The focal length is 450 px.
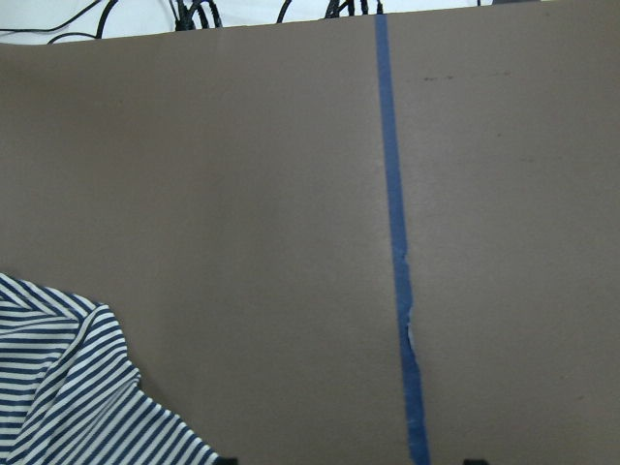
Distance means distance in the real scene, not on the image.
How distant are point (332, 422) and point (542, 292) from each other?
0.14 meters

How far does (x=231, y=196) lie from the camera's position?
31.7 centimetres

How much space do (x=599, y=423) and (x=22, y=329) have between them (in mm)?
332

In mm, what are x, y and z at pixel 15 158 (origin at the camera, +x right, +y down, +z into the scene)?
(-234, -58, 353)

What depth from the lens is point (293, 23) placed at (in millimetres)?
392

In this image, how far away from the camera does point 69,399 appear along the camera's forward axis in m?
0.26

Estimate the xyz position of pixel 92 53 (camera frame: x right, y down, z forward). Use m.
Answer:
(-0.196, -0.159, 0.400)

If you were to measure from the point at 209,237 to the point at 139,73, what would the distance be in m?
0.18

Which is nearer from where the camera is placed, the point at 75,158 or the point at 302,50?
the point at 75,158

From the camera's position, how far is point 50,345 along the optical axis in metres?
0.28

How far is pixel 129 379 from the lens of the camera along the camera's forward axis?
0.858 ft

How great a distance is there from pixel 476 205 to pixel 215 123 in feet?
0.66

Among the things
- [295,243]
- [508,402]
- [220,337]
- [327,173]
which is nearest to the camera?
[508,402]

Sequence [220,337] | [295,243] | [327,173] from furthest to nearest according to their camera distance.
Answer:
[327,173] → [295,243] → [220,337]

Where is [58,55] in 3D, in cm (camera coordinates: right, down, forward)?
(-22.9, -15.9, 40.4)

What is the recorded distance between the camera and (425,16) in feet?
1.24

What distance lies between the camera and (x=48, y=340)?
27.8cm

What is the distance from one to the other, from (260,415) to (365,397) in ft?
0.20

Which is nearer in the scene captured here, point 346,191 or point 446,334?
point 446,334

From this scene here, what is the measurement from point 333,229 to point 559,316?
14.3 centimetres

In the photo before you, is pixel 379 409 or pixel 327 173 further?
pixel 327 173

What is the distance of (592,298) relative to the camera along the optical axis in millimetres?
259

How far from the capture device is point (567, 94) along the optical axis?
0.33 metres
